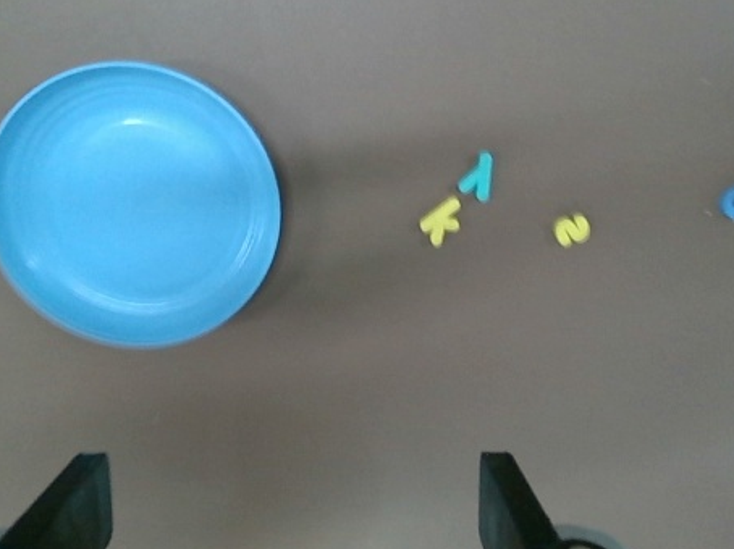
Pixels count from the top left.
1. Should the TCP slide left or right to align with the blue plate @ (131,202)?
left
2. gripper pushed 0.2m where it points... still short of the blue plate?
yes
